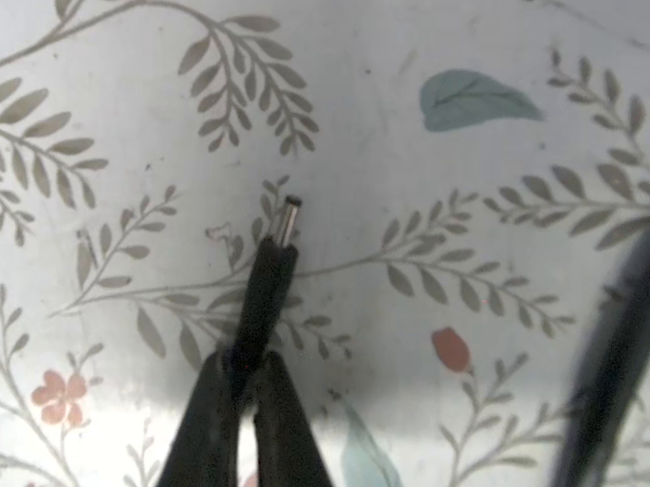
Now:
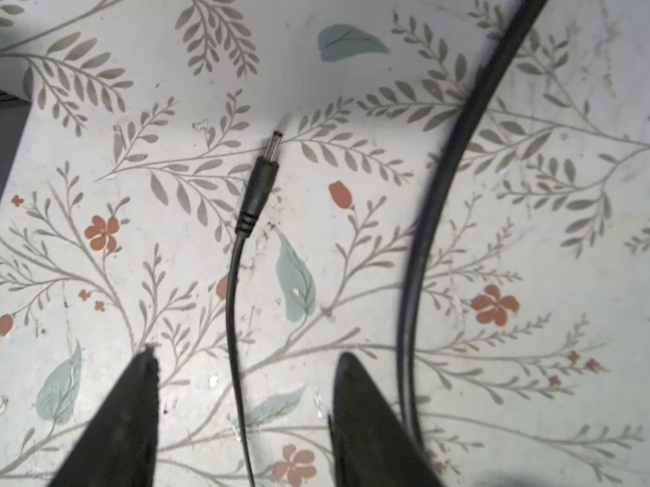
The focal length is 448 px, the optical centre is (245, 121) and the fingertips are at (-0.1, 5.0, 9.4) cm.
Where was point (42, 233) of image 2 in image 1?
out of view
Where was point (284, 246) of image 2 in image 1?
[354, 428]
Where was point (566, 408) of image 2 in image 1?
out of view
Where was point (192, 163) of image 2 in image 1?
[204, 293]
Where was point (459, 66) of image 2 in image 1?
out of view
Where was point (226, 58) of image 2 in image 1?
[263, 124]
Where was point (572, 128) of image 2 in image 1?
out of view
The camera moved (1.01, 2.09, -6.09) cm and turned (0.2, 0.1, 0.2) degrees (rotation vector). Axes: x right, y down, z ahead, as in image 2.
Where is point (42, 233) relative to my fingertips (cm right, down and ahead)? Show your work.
Match in image 1: out of view, so can't triangulate
Depth ≈ 16.2 cm
Right of the camera ≈ -7.3 cm
Down from the camera ≈ 3.8 cm
From the fingertips = (right, down, depth) - fingertips = (-7.3, 3.8, 16.2) - (-0.1, 5.0, 9.4) = (-7.2, -1.2, 6.8) cm
If I closed now, would that point be between the fingertips? no
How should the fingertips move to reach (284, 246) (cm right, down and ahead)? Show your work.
Match in image 1: (354, 428)
Lens distortion: small
With the camera's turn undone = (354, 428) rotated by (-0.2, -0.1, -0.2) degrees = (355, 430)
Disparity in y = 430 - 246 = 184 px
Pixels from centre = 430 - 121 = 309 px
Depth = (focal length · move down - pixels from centre · move ahead) / disparity = (448 · 2.09 - 309 · (-6.09)) / 184 = (936.32 - (-1881.81)) / 184 = 2818.13 / 184 = 15.3 cm
Right of the camera ≈ 1.3 cm
Down from the camera ≈ 4.0 cm
From the fingertips = (right, down, depth) - fingertips = (1.3, 4.0, 15.3) - (-0.1, 5.0, 9.4) = (1.4, -1.0, 5.9) cm
If I closed now, would that point be between the fingertips? no
